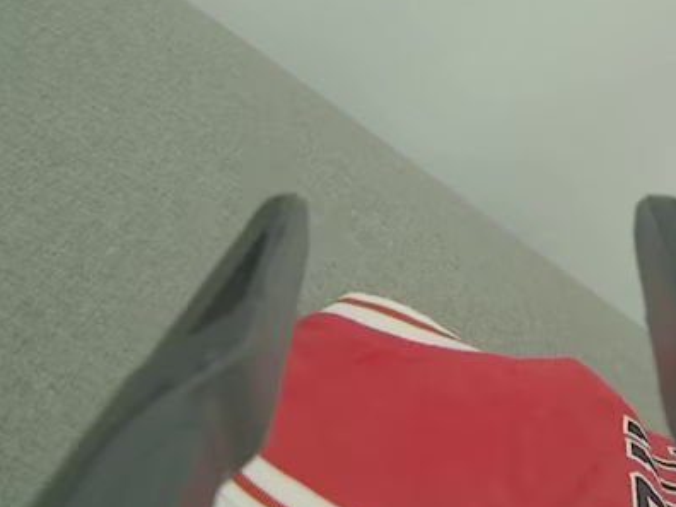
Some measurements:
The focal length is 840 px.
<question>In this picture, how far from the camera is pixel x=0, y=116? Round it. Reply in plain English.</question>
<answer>I'd say 0.30m.</answer>
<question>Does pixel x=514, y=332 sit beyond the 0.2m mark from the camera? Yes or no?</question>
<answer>yes</answer>
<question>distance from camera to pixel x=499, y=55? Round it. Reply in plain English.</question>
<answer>It's 0.59m away.</answer>
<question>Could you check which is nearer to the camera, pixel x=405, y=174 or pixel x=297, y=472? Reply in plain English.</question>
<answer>pixel x=297, y=472</answer>
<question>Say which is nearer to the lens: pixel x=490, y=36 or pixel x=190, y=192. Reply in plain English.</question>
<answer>Pixel x=190, y=192 is nearer the lens.</answer>
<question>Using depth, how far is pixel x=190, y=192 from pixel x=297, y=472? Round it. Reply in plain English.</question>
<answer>They're about 0.12m apart.</answer>
